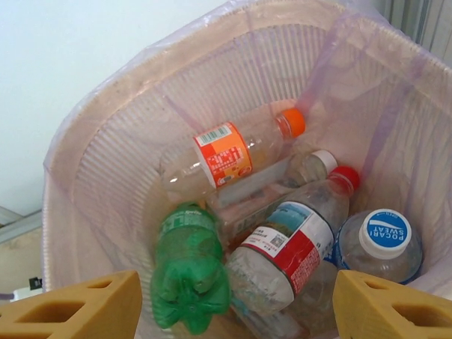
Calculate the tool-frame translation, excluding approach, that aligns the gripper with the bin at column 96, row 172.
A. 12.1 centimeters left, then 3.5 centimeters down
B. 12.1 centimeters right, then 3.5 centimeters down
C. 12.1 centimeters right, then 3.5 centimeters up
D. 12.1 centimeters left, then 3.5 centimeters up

A

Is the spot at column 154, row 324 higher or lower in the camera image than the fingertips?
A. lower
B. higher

A

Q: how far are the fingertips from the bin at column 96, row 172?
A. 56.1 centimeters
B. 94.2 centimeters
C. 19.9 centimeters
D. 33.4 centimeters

C

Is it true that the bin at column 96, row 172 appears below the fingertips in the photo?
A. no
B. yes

A

